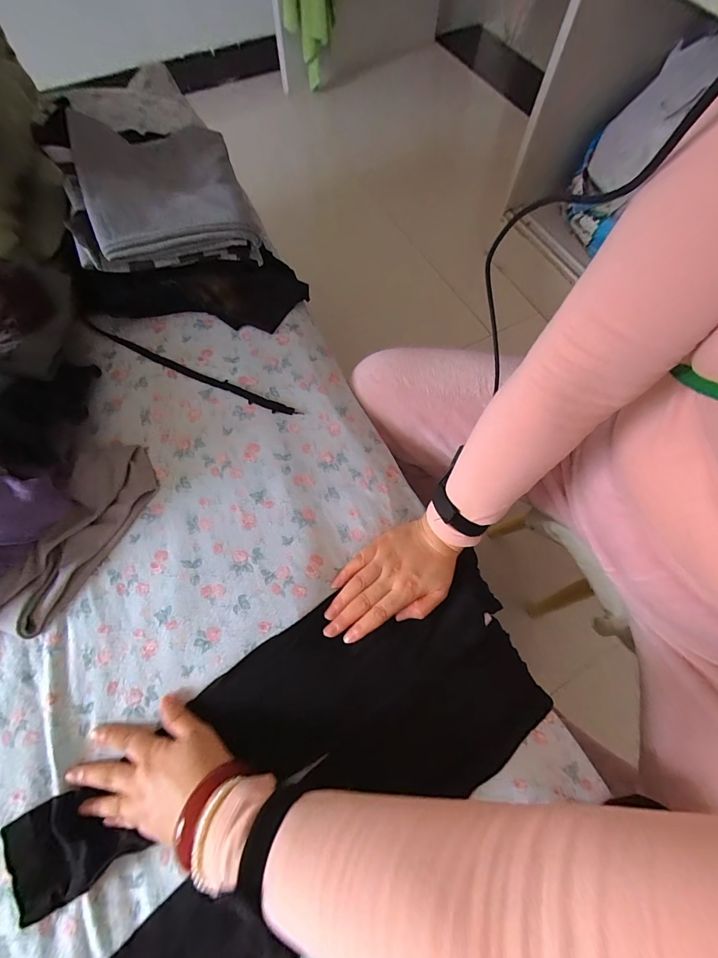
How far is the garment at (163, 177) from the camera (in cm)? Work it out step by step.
Endpoints: (68, 110), (259, 248)
Actual size ≈ 30.5 cm
Apparent size = √((259 - 68)² + (248 - 110)²) = 236 px
Focal length ≈ 380 px
Depth = focal length × actual size / apparent size = 380 × 30.5 / 236 = 49.1 cm
